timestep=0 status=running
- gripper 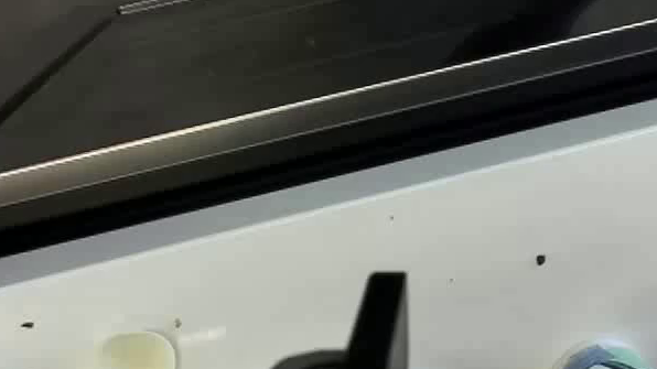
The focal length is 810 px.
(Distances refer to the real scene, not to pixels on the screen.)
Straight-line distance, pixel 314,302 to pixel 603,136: 178 mm.
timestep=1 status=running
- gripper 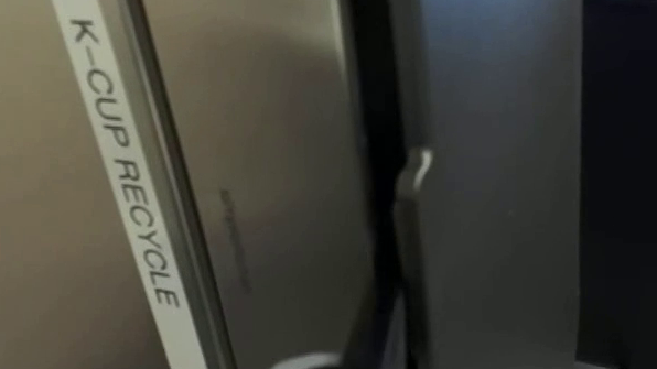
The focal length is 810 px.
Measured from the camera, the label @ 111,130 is 178 mm away.
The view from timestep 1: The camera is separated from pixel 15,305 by 235 mm.
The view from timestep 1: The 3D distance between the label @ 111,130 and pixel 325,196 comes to 51 mm.
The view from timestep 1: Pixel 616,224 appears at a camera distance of 467 mm.
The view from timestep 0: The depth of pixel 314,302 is 438 mm.
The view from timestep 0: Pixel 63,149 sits 491 mm from the camera.
